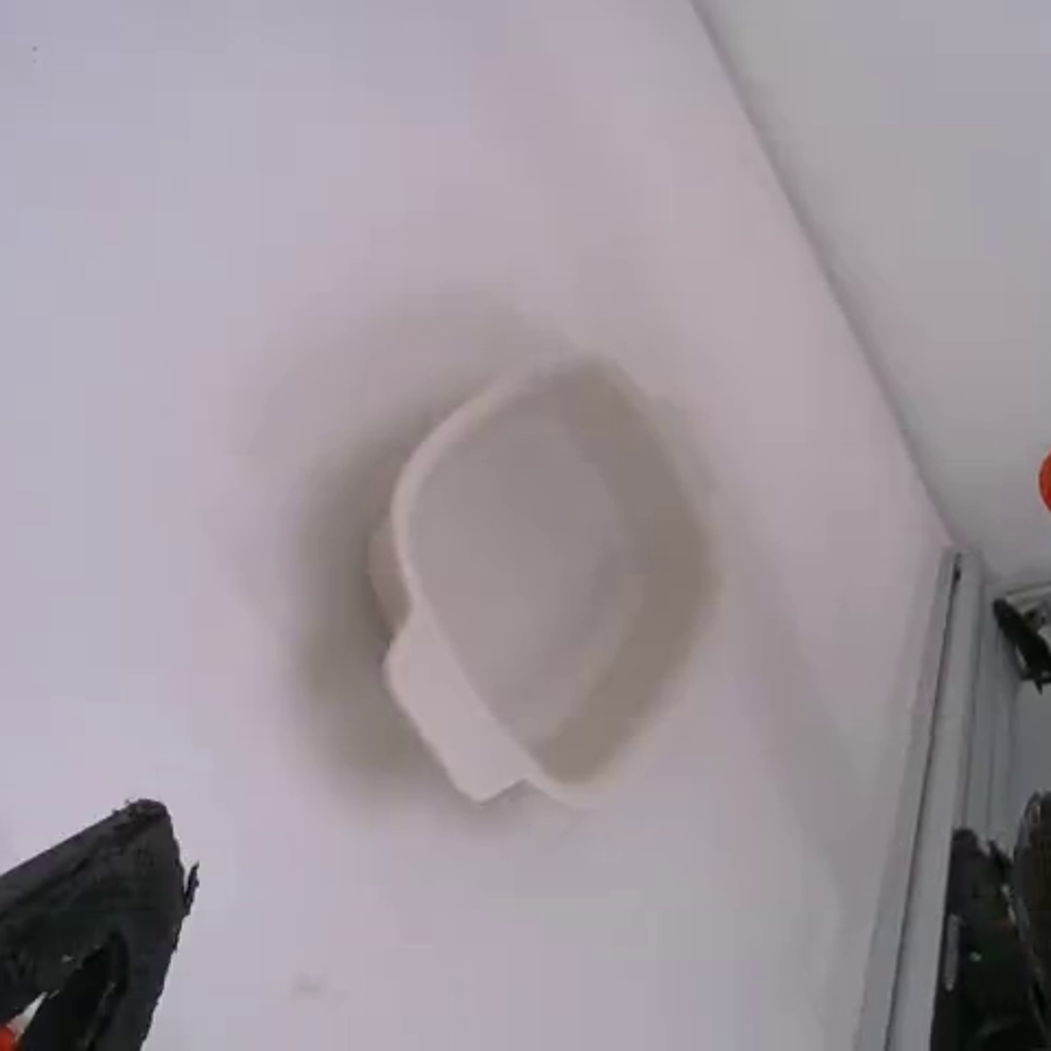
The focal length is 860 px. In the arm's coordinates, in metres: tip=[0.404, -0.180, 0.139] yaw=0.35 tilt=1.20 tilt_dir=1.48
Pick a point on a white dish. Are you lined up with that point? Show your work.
White dish: pixel (544, 548)
Going straight down, the gripper lands at: (44, 951)
Offset right in the image ≈ 0.151 m
Offset up in the image ≈ 0.173 m
Image right, in the arm's axes = (cos(yaw), sin(yaw)) = (cos(0.35), sin(0.35)) = (0.939, 0.343)
Image up, in the arm's axes = (-sin(yaw), cos(yaw)) = (-0.343, 0.939)
Move = offset right × image right + offset up × image up = 0.151 × (0.939, 0.343) + 0.173 × (-0.343, 0.939) = (0.082, 0.214) m
Goal = tip + move = (0.404, -0.180) + (0.082, 0.214) = (0.486, 0.034) m
Distance to move = √(0.082² + 0.214²) = 0.229 m
Lined up (within 0.02 m)? 0.229 ≥ 0.02, so no
